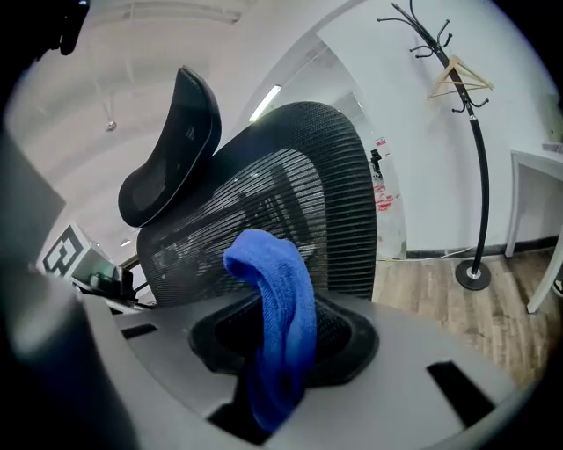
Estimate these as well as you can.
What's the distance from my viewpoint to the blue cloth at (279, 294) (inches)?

3.2

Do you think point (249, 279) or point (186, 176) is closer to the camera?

point (249, 279)

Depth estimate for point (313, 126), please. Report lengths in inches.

3.8

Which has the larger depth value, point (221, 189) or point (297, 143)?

point (221, 189)

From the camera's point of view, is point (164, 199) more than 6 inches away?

yes

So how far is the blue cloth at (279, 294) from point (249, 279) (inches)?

1.0

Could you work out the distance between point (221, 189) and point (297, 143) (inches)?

4.0

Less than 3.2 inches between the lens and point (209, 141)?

no

